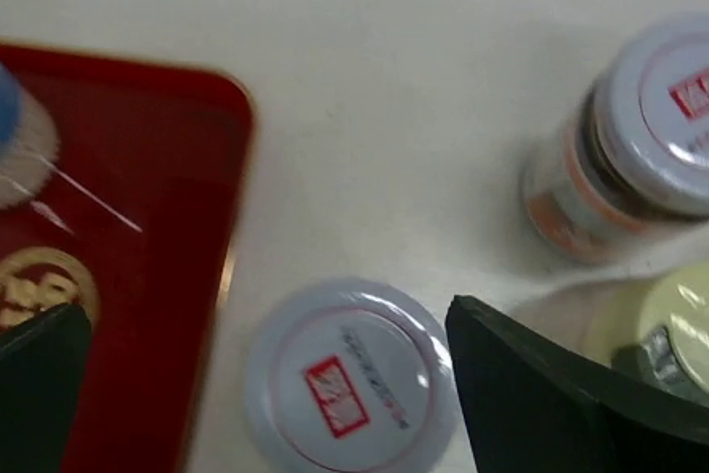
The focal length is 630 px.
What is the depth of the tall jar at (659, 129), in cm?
20.0
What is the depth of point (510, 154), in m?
0.292
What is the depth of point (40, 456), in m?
0.121
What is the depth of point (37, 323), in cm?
12.6
